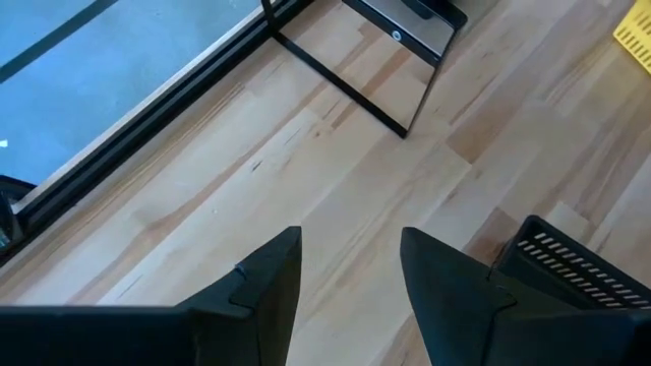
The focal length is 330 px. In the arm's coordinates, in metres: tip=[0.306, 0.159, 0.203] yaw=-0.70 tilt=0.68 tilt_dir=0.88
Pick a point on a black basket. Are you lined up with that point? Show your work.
Black basket: pixel (545, 259)
Where the gripper would land, going straight down: (340, 280)
Gap right in the picture ≈ 0.190 m
Gap up in the picture ≈ 0.016 m
Picture right, in the arm's axes = (cos(yaw), sin(yaw)) = (cos(-0.70), sin(-0.70)) = (0.765, -0.644)
Picture up, in the arm's axes = (-sin(yaw), cos(yaw)) = (0.644, 0.765)
Move = gap right × picture right + gap up × picture up = 0.190 × (0.765, -0.644) + 0.016 × (0.644, 0.765) = (0.156, -0.110) m
Goal = tip + move = (0.306, 0.159) + (0.156, -0.110) = (0.462, 0.049) m
Length of the move = √(0.156² + (-0.110)²) = 0.191 m
Lined up (within 0.02 m)? 0.191 ≥ 0.02, so no
